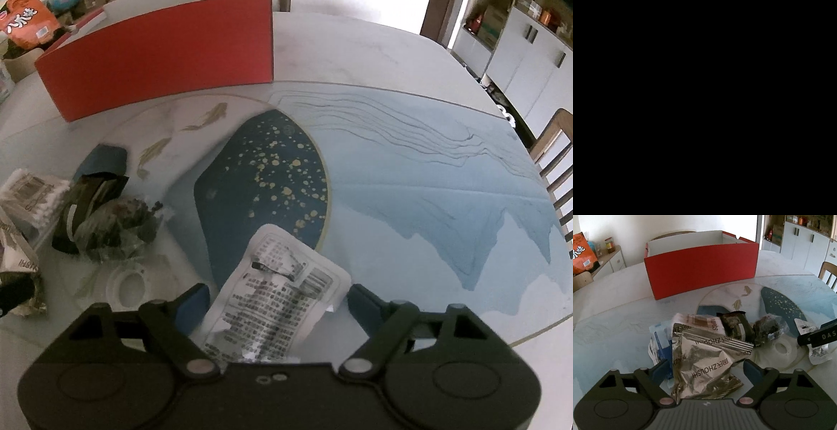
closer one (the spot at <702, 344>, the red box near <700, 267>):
the spot at <702, 344>
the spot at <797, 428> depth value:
3.1 centimeters
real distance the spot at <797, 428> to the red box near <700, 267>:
30.9 centimeters
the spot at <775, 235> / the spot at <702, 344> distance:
292.1 centimeters
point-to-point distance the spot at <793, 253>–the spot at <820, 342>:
250.7 centimeters
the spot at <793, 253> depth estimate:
179.7 centimeters
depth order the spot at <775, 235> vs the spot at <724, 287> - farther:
the spot at <775, 235>
